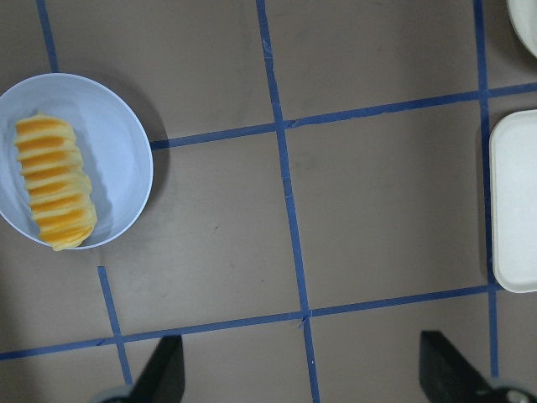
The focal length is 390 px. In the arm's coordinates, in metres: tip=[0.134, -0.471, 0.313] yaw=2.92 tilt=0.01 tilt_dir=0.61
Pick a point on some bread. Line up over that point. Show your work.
Bread: pixel (59, 186)
Spot straight below the gripper: (283, 216)
Offset right in the picture: about -0.246 m
Offset up in the picture: about 0.046 m
Picture right, in the arm's axes = (cos(yaw), sin(yaw)) = (cos(2.92), sin(2.92)) = (-0.976, 0.220)
Picture up, in the arm's axes = (-sin(yaw), cos(yaw)) = (-0.220, -0.976)
Move = offset right * picture right + offset up * picture up = -0.246 * (-0.976, 0.220) + 0.046 * (-0.220, -0.976) = (0.230, -0.099) m
Target = tip + move = (0.134, -0.471) + (0.230, -0.099) = (0.364, -0.570) m
Length of the move = sqrt(0.230^2 + (-0.099)^2) = 0.250 m
Already lined up (within 0.02 m)? 0.250 >= 0.02, so no
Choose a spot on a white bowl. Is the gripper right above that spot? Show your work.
White bowl: pixel (112, 143)
Spot straight below the gripper: (283, 216)
Offset right in the picture: about -0.202 m
Offset up in the picture: about 0.094 m
Picture right, in the arm's axes = (cos(yaw), sin(yaw)) = (cos(2.92), sin(2.92)) = (-0.976, 0.220)
Picture up, in the arm's axes = (-sin(yaw), cos(yaw)) = (-0.220, -0.976)
Move = offset right * picture right + offset up * picture up = -0.202 * (-0.976, 0.220) + 0.094 * (-0.220, -0.976) = (0.176, -0.136) m
Target = tip + move = (0.134, -0.471) + (0.176, -0.136) = (0.310, -0.607) m
Length of the move = sqrt(0.176^2 + (-0.136)^2) = 0.222 m
Lined up (within 0.02 m)? 0.222 >= 0.02, so no
